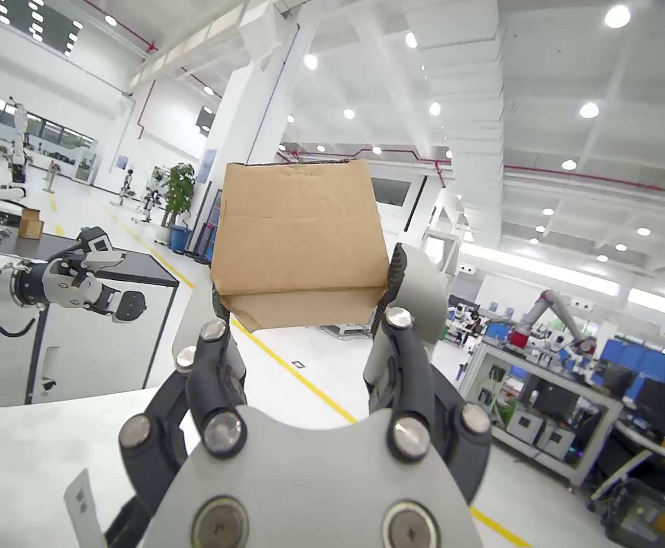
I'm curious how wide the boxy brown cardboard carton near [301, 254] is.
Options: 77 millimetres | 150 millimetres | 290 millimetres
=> 77 millimetres
